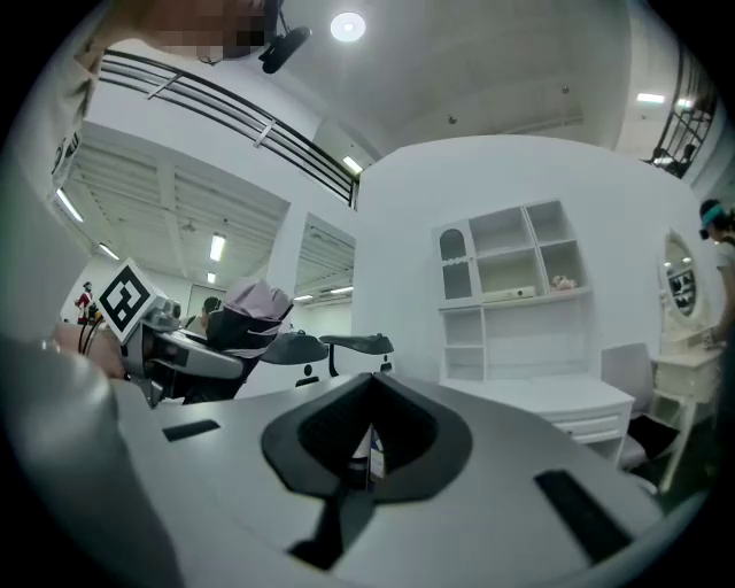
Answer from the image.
For this image, is pixel x=480, y=188 less than 0.58 m away from the camera? True or false? -> false
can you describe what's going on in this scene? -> it's a fisheye view from a gripper in a bright, white room with a high ceiling and black railings up above. a white desk with shelves stands against the wall, with a chair and a vanity table to its right. someone is close to the camera at the upper left, and on the left there's a device with a black and white square marker next to some bunched-up purplish and dark fabric.
what is distance of pixel x=494, y=162 to the camera
[m] -> roughly 1.2 m
Need depth of the spot near x=258, y=302 from the camera. [m] -> roughly 0.2 m
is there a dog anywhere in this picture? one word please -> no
How far away from the viewer does pixel x=478, y=145 sit (m)? -> roughly 1.4 m
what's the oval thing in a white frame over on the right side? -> a vanity mirror
